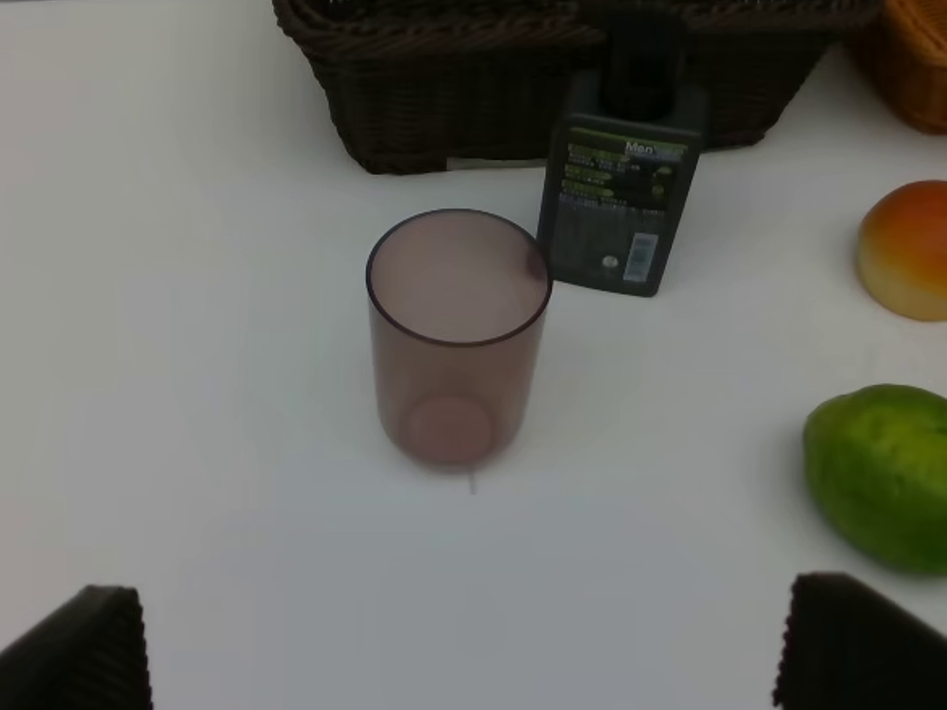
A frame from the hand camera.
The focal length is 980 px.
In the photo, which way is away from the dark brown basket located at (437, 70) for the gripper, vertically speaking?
Down.
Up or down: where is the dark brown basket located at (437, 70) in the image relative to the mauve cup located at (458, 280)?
Up.
